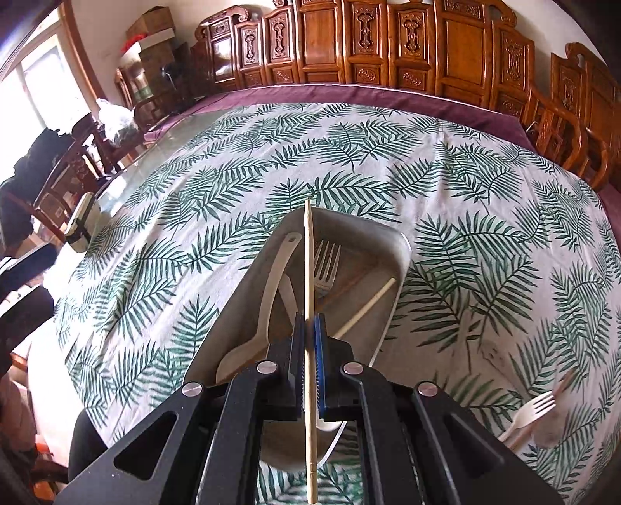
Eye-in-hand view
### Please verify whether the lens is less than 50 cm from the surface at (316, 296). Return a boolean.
True

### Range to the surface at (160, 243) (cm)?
32.3

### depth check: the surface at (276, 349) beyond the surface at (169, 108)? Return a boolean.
False

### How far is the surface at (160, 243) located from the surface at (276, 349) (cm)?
32.4

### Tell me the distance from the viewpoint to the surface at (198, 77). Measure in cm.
122.7

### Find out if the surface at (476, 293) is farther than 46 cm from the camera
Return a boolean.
False

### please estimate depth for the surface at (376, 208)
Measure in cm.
28.6

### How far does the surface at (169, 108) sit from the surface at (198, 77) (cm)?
33.9

